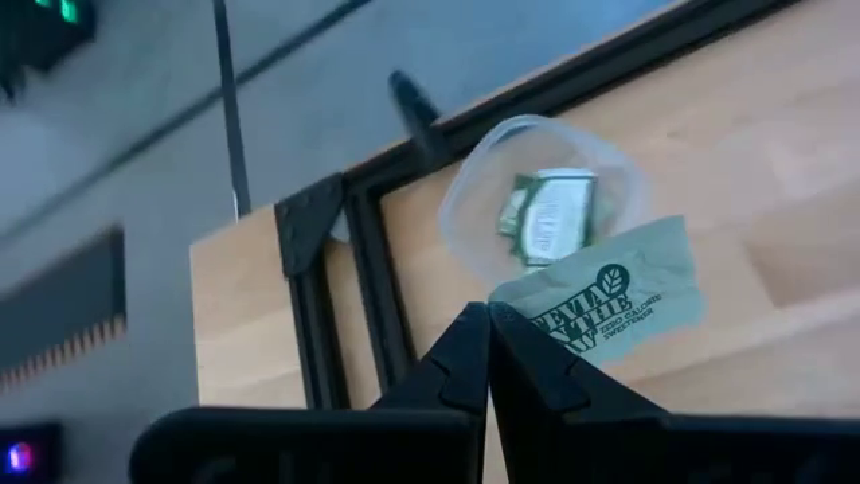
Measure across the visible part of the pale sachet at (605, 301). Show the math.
True span ≈ 2.9 cm
Edge pixels: (582, 250), (627, 351)
Span in pixels = √((627 - 582)² + (351 - 250)²) = 111 px
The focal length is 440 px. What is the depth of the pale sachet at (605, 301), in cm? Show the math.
Distance from the camera = focal length · true span / span in pixels = 440 · 2.9 / 111 = 11.5 cm
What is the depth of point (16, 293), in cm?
198.5
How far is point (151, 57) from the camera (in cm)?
196.9
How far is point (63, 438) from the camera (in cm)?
164.4
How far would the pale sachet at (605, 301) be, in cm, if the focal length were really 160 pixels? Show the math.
Distance from the camera = focal length · true span / span in pixels = 160 · 2.9 / 111 = 4.2 cm
